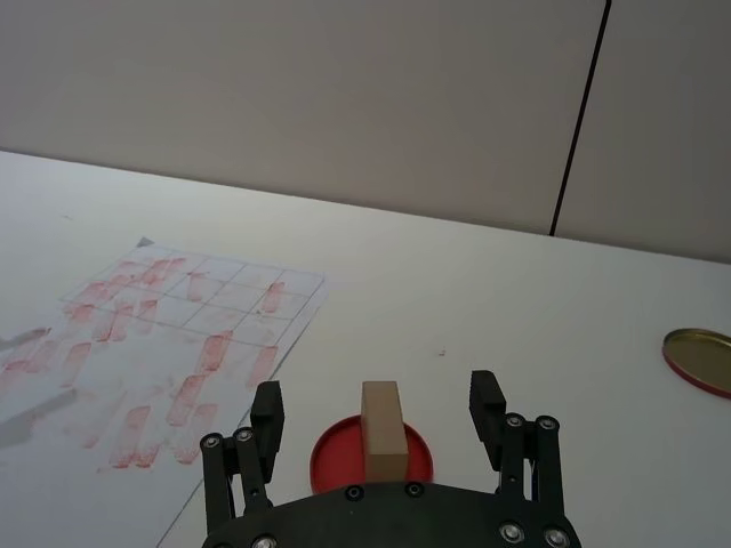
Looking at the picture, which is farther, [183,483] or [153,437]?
[153,437]

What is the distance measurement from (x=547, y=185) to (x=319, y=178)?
24.3 cm

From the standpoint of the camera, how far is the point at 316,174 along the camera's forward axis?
0.511 m

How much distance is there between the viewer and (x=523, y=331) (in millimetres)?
333

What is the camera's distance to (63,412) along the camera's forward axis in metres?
0.269

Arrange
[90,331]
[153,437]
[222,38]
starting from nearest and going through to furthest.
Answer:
[153,437], [90,331], [222,38]

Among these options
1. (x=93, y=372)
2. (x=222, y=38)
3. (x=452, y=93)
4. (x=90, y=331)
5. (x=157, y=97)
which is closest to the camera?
(x=93, y=372)

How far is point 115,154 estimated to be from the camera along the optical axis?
59.8 cm

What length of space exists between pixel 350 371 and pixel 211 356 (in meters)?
0.097

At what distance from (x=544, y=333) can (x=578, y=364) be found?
33mm

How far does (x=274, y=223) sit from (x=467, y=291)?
21.7 cm

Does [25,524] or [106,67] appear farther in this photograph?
[106,67]

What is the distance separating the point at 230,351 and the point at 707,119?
410 millimetres

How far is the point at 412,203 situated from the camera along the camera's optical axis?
48.8 centimetres

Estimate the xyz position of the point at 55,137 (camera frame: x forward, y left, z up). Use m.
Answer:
(0.619, 0.428, 0.190)

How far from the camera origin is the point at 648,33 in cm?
34.0

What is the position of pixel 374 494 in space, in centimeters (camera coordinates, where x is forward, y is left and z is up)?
(10.8, -0.3, -5.4)

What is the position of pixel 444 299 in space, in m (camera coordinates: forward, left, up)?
(0.364, -0.066, -0.021)

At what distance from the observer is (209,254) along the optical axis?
42.4 centimetres

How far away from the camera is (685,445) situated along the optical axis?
0.836ft

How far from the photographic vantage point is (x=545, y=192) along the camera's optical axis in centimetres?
43.1

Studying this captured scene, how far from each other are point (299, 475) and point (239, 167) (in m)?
0.402

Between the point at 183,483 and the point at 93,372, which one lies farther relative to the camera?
the point at 93,372
